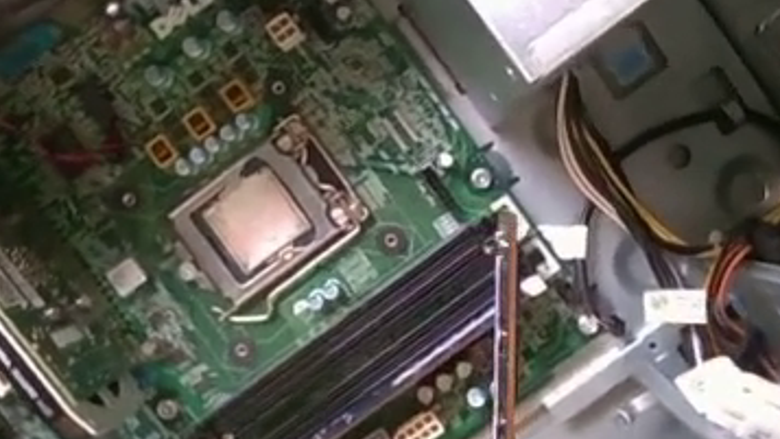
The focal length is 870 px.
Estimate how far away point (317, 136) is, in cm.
34.2
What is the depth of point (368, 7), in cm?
33.9
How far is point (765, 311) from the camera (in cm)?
31.2
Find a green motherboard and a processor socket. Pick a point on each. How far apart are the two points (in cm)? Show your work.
Green motherboard: at (206, 158), depth ≈ 34.3 cm
Processor socket: at (280, 212), depth ≈ 34.1 cm
Gap in the image plane ≈ 3.7 cm
Depth gap = 34.3 − 34.1 = 0.2 cm
Total distance = √(gap in the image plane² + depth gap²) = √(3.7² + 0.2²) = 3.7 cm
